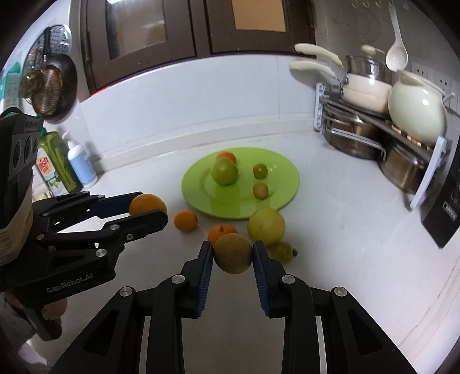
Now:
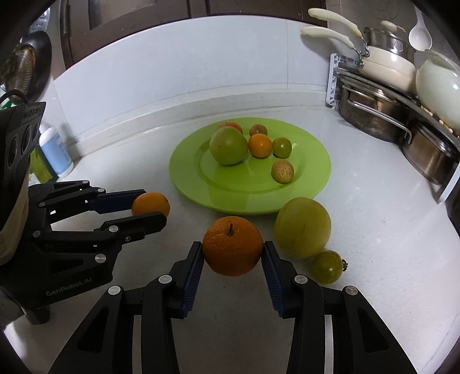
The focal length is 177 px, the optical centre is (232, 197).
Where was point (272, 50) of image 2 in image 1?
[264, 85]
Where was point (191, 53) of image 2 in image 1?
[197, 90]
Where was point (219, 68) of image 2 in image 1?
[220, 103]
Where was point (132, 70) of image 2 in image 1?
[149, 103]
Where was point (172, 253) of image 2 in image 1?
[182, 242]
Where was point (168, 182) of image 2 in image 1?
[180, 196]
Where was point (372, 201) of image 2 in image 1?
[334, 211]
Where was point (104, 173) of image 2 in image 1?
[124, 187]
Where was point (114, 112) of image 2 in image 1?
[134, 136]
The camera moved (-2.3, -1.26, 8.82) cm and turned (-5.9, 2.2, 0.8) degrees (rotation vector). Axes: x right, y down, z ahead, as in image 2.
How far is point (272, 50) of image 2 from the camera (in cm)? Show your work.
Same point in image 1: (264, 85)
Lens distortion: too large to triangulate
Depth ≈ 30.1 cm
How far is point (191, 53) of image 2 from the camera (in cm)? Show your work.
Same point in image 1: (197, 90)
Lens distortion: too large to triangulate
Depth ≈ 27.8 cm
